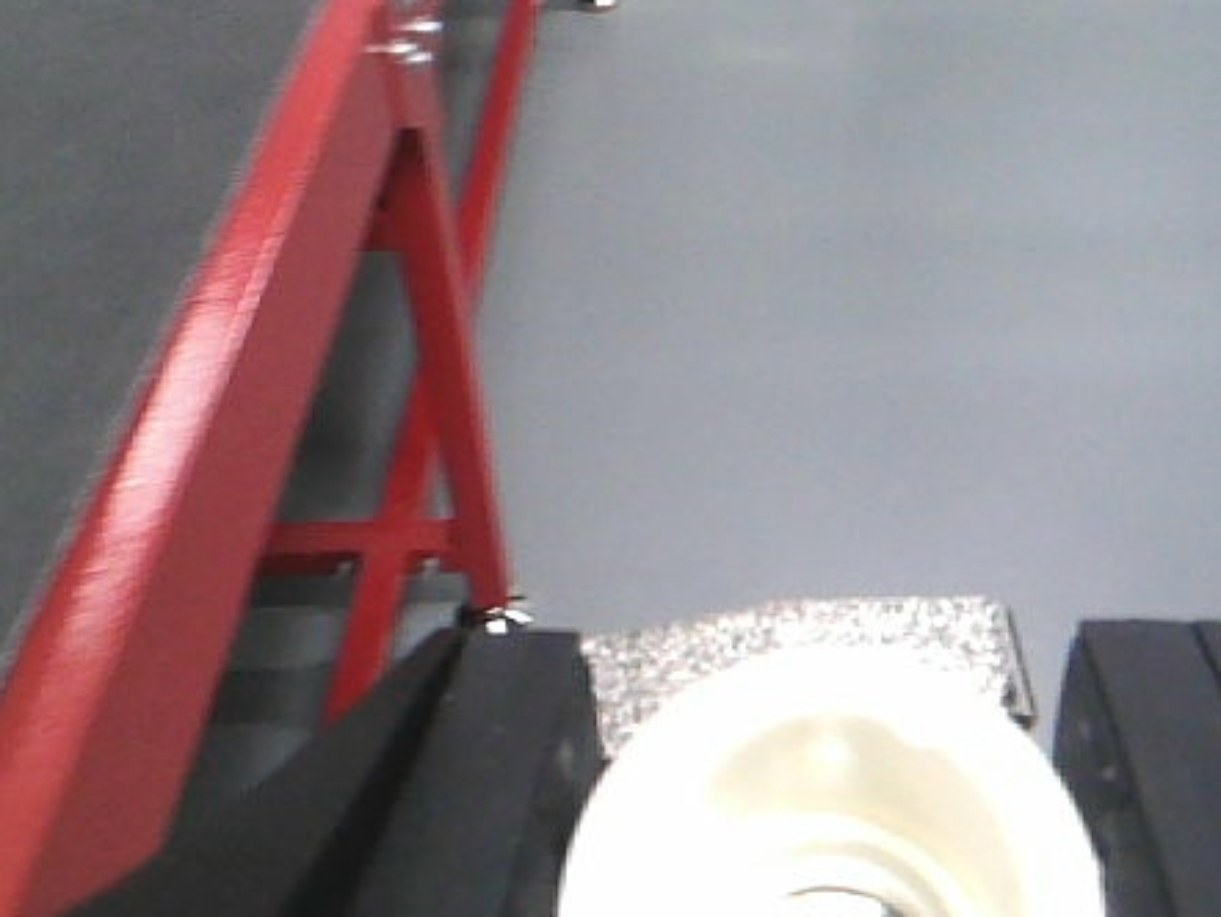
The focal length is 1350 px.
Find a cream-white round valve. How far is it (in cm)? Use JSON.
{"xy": [827, 854], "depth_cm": 24.0}
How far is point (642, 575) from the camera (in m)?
1.45
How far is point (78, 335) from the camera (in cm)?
60.7
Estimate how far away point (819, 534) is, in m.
1.50
